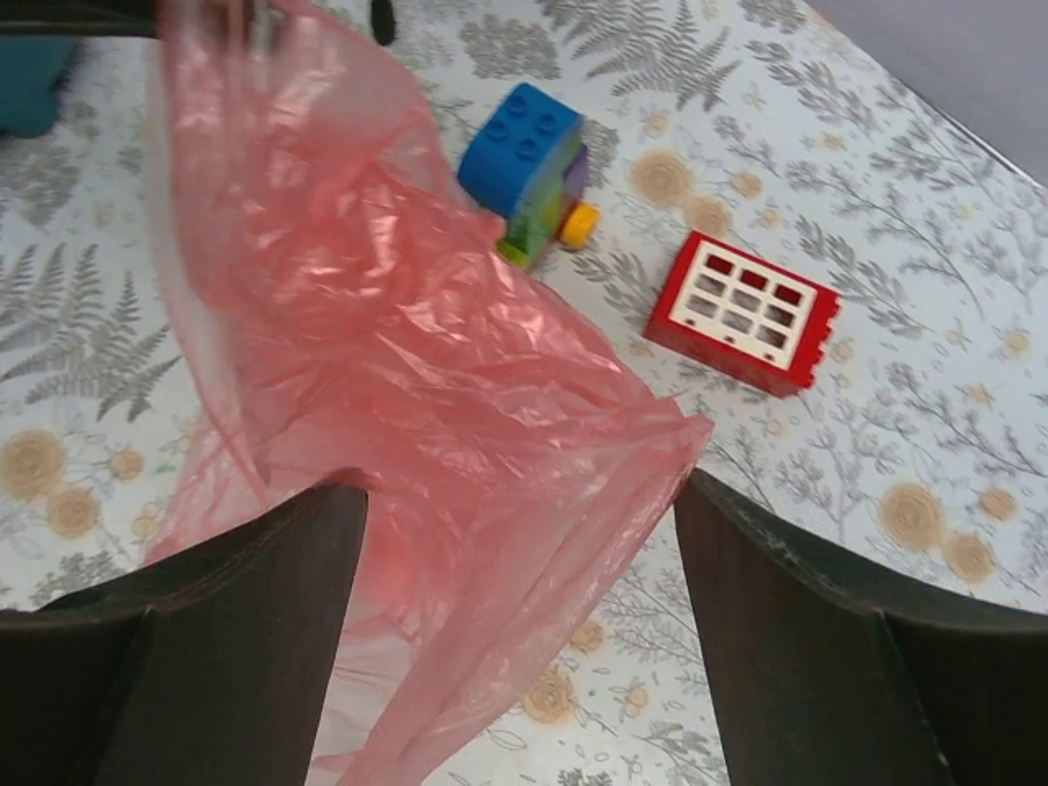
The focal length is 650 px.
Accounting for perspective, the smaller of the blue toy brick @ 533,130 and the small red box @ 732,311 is the blue toy brick.
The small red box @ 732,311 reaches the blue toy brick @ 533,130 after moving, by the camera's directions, 117 mm left, 71 mm up and 84 mm back.
